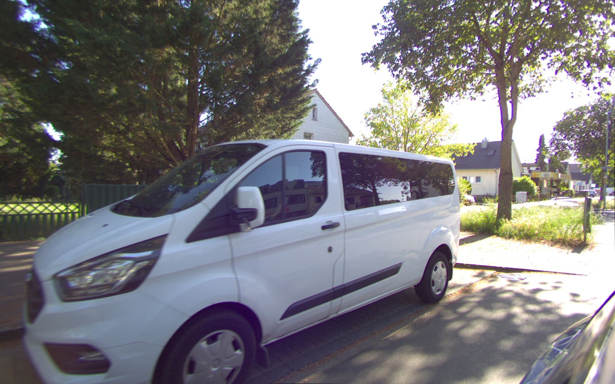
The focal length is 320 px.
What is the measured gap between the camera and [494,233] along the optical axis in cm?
951

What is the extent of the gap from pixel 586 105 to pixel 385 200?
39463mm

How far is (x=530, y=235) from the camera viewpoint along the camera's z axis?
9313 millimetres

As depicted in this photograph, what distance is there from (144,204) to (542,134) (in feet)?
231

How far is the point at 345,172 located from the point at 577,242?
9.21 meters

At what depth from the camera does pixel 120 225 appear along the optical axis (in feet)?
7.19

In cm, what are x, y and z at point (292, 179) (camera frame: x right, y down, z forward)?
(-9, -7, 267)

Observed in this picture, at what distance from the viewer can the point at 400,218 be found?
366 cm

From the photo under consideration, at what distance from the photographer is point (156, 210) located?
2.39m

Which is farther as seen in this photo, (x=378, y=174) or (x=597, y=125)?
(x=597, y=125)

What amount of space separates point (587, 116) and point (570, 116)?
1.30 m

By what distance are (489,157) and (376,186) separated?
130ft

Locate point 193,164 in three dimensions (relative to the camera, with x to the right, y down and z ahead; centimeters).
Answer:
(-98, -21, 286)

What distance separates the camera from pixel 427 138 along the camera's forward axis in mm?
27770

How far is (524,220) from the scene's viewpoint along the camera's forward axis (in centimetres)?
983

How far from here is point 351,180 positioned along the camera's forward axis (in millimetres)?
3190

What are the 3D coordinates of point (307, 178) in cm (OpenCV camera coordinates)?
(4, -10, 327)

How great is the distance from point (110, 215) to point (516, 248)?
27.3ft

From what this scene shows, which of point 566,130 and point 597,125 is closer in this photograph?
point 597,125

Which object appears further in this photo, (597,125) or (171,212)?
(597,125)

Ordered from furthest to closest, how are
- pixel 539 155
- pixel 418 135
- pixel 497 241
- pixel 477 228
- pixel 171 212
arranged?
pixel 539 155
pixel 418 135
pixel 477 228
pixel 497 241
pixel 171 212

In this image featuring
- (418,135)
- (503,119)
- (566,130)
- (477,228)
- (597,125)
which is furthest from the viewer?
(566,130)

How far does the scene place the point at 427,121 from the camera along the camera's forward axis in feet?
76.8
